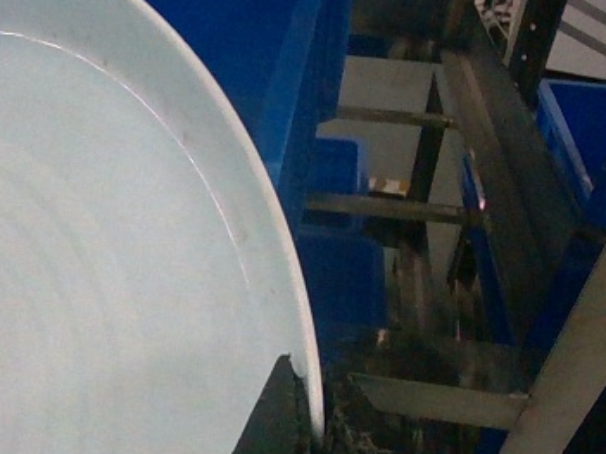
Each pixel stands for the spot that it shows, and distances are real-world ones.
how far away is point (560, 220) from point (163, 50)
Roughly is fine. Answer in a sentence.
The distance separating point (163, 50) and point (560, 220) is roughly 518 mm.
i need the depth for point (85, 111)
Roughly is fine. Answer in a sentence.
From the viewpoint of this photo, point (85, 111) is 121 mm away.
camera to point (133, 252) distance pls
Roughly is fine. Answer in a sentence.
The camera is separated from point (133, 252) by 116 mm.
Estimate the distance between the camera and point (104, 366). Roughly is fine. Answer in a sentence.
Looking through the camera, point (104, 366) is about 117 mm away.
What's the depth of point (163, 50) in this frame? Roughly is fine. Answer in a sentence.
Point (163, 50) appears at a camera distance of 102 mm.
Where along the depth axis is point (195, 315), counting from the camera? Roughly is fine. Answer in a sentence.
From where the picture was taken, point (195, 315) is about 111 mm away.
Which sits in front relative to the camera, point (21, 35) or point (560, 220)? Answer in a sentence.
Point (21, 35) and point (560, 220) differ in depth, and the closer of them is point (21, 35).
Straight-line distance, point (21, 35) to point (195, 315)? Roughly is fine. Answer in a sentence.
The direct distance between point (21, 35) and point (195, 315) works out to 63 mm.
